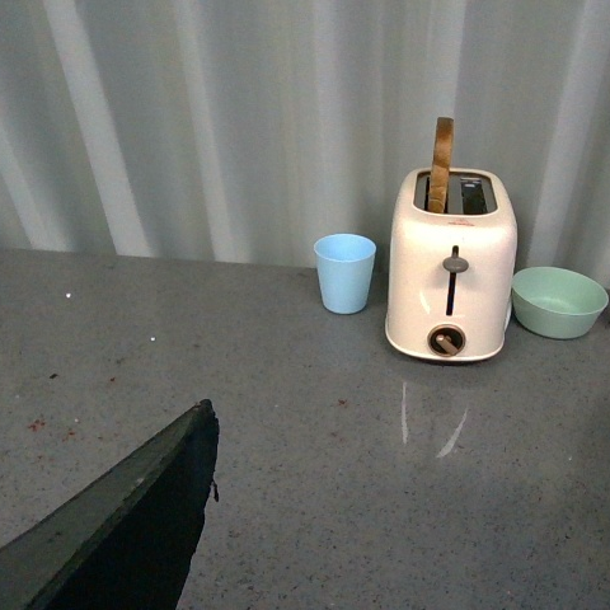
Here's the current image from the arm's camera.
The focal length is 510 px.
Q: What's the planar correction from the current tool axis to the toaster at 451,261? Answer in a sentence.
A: Aligning the claw with the toaster at 451,261 in gripper coordinates takes 6.0 centimeters to the right and 12.8 centimeters down.
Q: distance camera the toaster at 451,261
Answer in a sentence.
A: The toaster at 451,261 has a depth from the camera of 47.7 centimeters.
